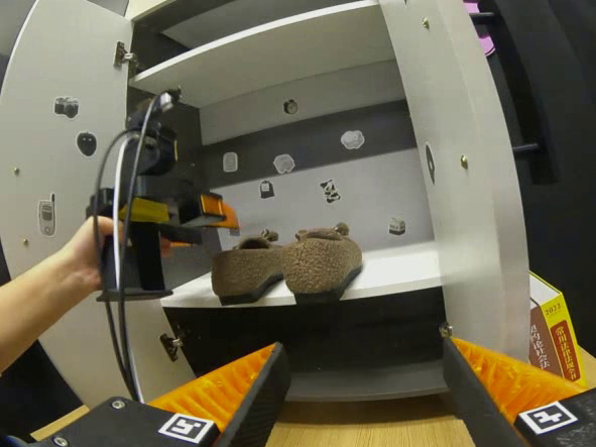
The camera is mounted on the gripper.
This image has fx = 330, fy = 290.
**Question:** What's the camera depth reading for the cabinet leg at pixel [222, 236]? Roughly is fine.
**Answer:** I'd need a view that shows the cabinet leg, and this one doesn't.

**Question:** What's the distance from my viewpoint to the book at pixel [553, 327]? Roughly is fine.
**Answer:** 34 cm or so.

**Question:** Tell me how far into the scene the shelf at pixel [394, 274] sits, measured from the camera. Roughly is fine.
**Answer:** Somewhere near 45 cm.

